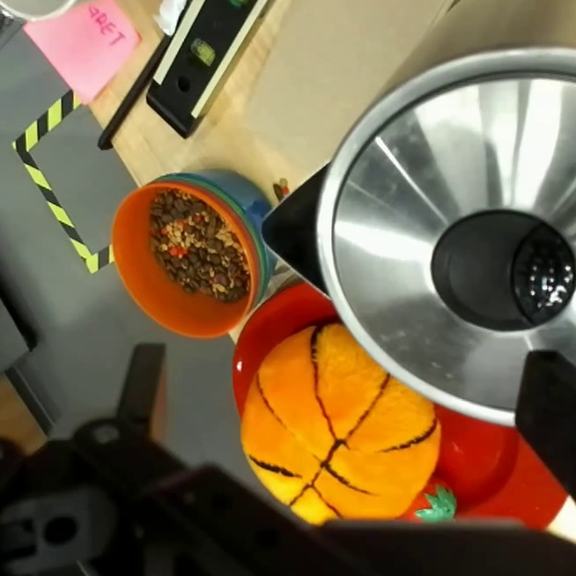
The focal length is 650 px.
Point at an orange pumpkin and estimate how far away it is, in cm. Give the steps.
Position in the image: (341, 432)
Edges: (259, 368), (412, 501)
Apparent span = √((412 − 259)² + (501 − 368)²) = 203 px
Real span ≈ 13.7 cm
Depth = focal length × real span ÷ apparent span = 650 × 13.7 ÷ 203 = 43.9 cm
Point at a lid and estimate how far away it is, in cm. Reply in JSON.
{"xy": [525, 217], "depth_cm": 17.1}
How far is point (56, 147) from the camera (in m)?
1.947
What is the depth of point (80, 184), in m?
1.973
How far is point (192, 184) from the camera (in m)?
0.430
